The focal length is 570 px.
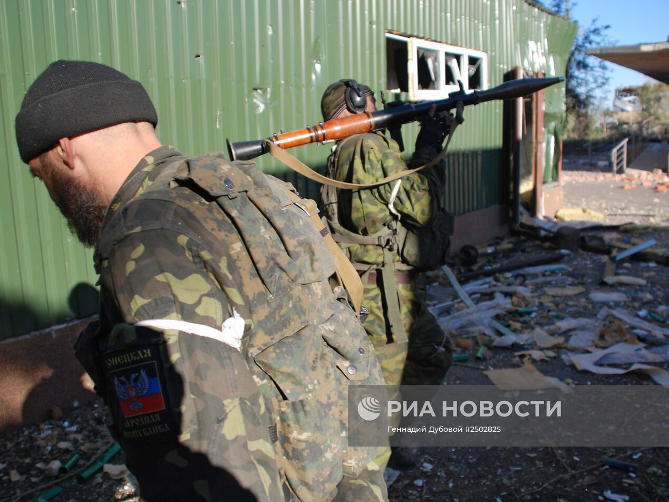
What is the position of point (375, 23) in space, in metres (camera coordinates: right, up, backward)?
(0.45, 2.49, -6.28)

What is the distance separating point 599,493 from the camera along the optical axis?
3.01 metres

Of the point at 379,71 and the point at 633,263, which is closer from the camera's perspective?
the point at 379,71

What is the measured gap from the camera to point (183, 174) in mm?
1211

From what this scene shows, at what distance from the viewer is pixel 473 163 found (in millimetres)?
8563

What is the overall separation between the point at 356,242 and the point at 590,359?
2553 mm

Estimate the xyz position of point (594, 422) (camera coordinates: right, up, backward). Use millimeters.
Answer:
(1713, -1125, -3730)

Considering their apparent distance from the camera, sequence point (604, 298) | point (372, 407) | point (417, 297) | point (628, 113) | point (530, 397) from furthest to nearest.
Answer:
1. point (628, 113)
2. point (604, 298)
3. point (530, 397)
4. point (417, 297)
5. point (372, 407)

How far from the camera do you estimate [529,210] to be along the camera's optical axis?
10.9m

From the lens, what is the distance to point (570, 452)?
3415mm

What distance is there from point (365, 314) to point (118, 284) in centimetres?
153

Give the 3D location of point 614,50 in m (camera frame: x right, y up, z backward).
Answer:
(8.99, 6.43, -18.17)

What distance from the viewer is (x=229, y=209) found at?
119 cm

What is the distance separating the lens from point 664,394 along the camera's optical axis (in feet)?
13.2

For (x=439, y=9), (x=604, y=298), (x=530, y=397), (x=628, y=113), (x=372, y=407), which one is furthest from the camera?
(x=628, y=113)

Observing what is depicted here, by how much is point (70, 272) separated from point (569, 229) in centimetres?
700

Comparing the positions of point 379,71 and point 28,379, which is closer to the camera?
point 28,379

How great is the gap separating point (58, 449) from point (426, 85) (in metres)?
6.12

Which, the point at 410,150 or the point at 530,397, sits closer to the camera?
the point at 530,397

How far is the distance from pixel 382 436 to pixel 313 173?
1.40 meters

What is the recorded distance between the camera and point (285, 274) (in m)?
1.25

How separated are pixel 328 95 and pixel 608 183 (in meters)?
16.9

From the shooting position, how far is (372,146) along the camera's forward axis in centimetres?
303
